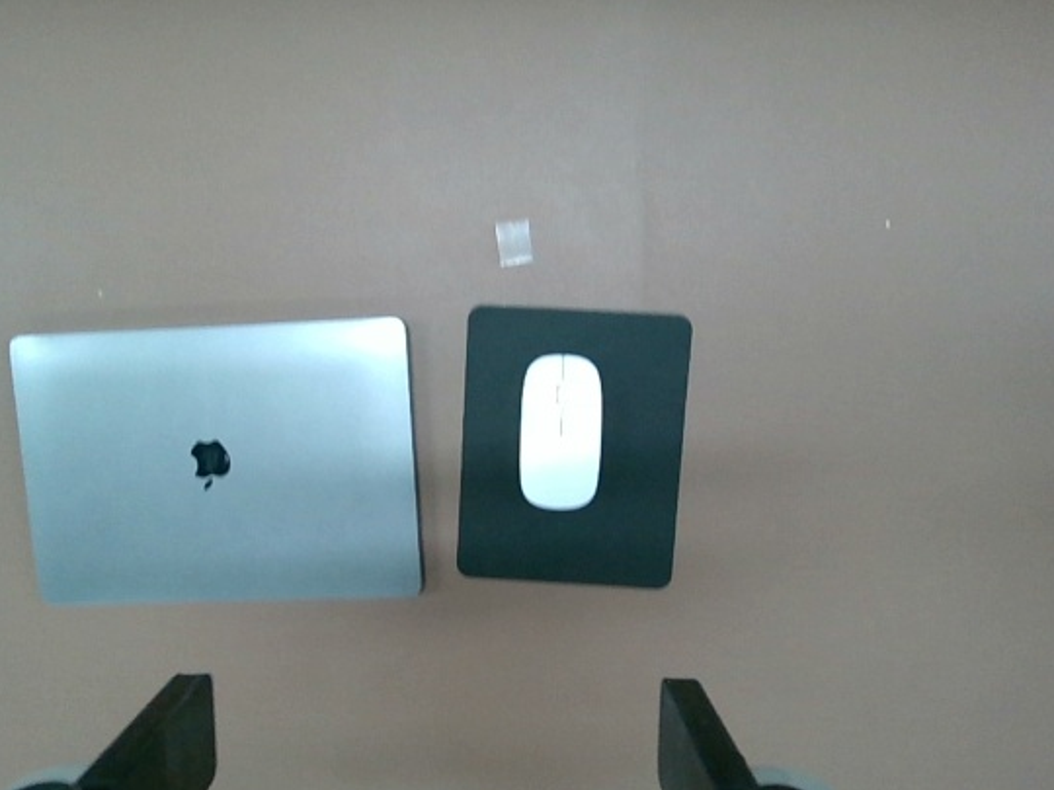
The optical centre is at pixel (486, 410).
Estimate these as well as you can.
position of the white mouse wrt camera, x forward, y right, z up, units m?
Answer:
(0.563, 0.056, 0.000)
Locate the silver laptop in 3D relative to the camera. Output x, y, z in m, where the axes are x forward, y right, z up.
Answer:
(0.574, -0.210, -0.039)
